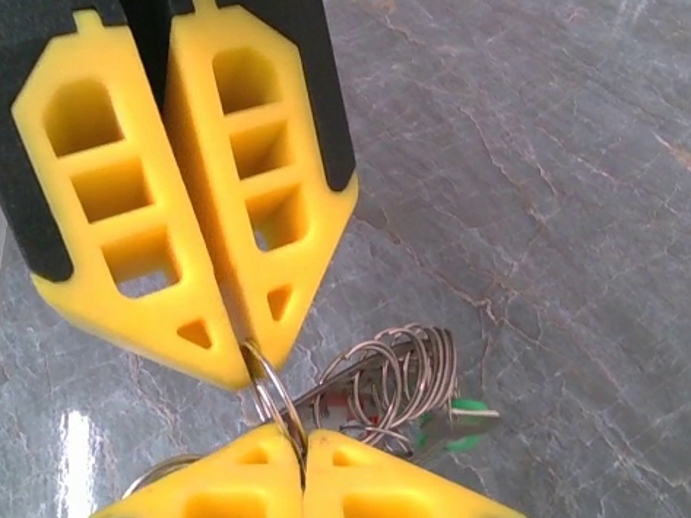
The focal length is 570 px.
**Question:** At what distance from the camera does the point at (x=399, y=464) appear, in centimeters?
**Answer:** 7.9 centimeters

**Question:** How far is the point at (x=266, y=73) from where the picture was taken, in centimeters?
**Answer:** 9.7 centimeters

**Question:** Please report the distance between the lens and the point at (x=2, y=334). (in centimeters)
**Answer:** 27.5 centimeters

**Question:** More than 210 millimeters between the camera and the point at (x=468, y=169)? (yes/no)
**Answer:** yes

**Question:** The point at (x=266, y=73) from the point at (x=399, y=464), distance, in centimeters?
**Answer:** 6.6 centimeters

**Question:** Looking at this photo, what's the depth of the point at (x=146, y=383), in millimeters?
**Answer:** 261 millimeters

